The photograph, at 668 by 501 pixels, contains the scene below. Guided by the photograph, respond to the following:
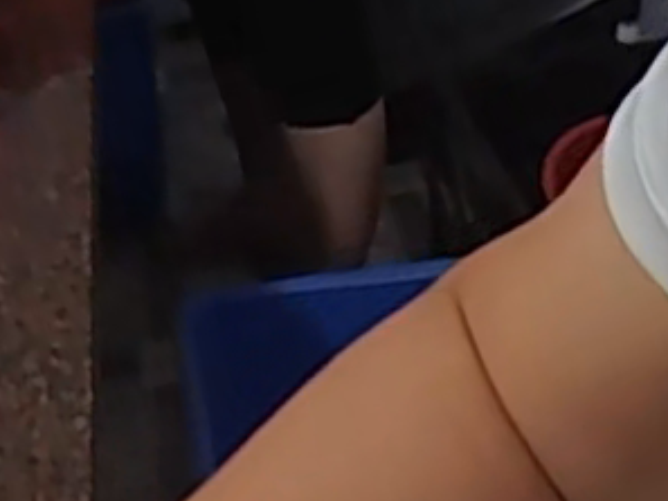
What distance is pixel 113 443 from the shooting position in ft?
5.81

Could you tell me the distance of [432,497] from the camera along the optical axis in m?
0.33

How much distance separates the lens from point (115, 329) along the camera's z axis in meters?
2.03

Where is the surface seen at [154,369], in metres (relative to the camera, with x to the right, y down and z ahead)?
(-0.246, 0.164, 1.837)

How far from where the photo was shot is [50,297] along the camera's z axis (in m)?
0.74

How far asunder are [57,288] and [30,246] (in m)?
0.06

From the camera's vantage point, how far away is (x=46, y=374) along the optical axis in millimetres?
680

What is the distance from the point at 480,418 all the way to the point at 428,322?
45 mm

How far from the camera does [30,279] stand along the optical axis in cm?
76.0

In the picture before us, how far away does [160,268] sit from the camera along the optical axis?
2012 millimetres

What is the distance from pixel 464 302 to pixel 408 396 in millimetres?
40

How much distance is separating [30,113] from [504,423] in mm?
666

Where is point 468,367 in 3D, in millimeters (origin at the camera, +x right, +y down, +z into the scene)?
(34, 30, 354)

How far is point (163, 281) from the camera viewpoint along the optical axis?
2023mm

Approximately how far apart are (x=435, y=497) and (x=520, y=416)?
30mm

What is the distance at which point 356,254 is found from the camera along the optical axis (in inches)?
71.14

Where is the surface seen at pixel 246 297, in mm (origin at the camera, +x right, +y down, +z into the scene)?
(-78, 42, 1204)

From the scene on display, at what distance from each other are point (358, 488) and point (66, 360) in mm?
392
